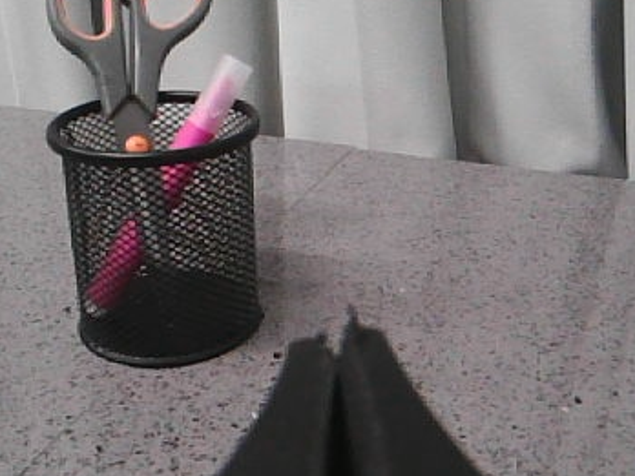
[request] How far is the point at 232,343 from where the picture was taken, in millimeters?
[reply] around 397 millimeters
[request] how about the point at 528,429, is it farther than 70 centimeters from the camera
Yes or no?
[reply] no
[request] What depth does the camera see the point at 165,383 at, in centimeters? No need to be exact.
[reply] around 37 centimeters
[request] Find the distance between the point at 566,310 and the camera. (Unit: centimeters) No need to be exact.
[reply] around 42 centimeters
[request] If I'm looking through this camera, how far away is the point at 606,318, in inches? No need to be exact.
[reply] around 16 inches
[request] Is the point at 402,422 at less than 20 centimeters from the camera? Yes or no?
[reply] yes
